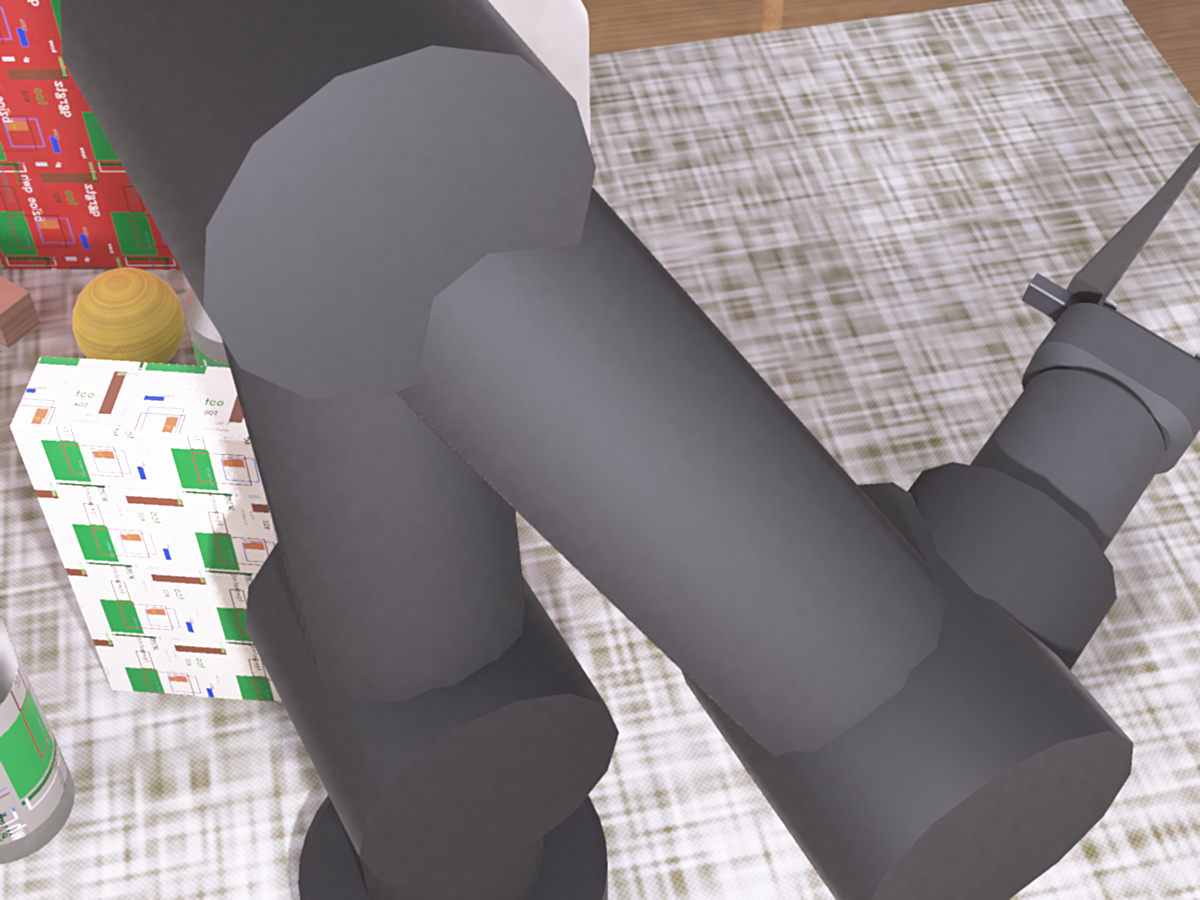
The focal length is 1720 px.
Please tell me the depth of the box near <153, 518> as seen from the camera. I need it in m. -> Approximately 0.682 m.
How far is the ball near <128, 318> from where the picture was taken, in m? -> The ball near <128, 318> sits about 0.872 m away.
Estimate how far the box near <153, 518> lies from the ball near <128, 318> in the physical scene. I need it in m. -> 0.221 m
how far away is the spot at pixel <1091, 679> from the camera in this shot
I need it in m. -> 0.781 m, roughly.
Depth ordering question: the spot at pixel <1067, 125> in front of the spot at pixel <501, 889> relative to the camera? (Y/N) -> N.
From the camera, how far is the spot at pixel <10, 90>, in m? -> I'd estimate 0.877 m.
